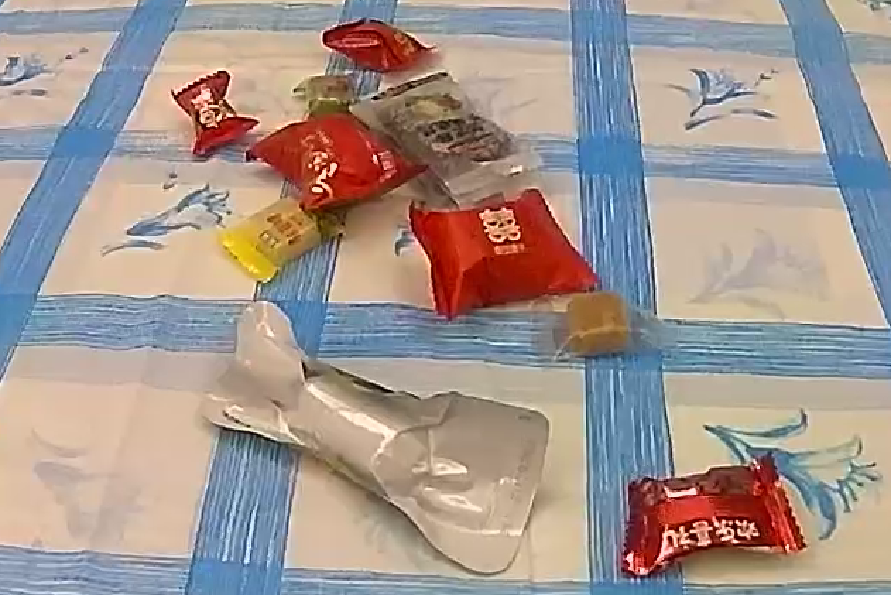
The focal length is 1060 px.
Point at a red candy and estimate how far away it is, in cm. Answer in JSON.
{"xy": [710, 519], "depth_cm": 31.1}
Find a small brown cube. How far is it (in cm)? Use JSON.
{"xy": [593, 324], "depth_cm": 36.6}
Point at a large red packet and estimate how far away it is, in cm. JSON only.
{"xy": [501, 250], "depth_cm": 36.9}
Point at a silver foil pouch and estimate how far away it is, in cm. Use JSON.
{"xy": [394, 438], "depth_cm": 31.2}
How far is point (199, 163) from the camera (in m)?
0.429
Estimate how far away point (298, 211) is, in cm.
39.4
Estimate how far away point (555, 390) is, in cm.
35.8
